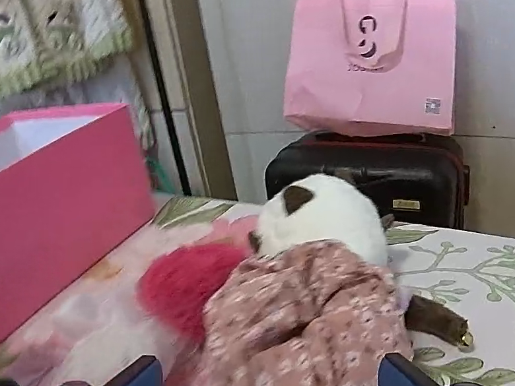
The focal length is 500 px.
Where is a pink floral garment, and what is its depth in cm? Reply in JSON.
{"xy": [302, 326], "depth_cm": 20.0}
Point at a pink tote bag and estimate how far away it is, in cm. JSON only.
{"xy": [372, 59], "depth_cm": 80.7}
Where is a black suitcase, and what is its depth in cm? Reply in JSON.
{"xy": [416, 177], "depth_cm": 78.9}
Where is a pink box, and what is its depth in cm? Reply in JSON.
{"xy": [38, 193], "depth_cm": 32.9}
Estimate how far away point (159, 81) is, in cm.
89.1
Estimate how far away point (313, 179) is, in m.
0.294
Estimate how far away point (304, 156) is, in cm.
89.8
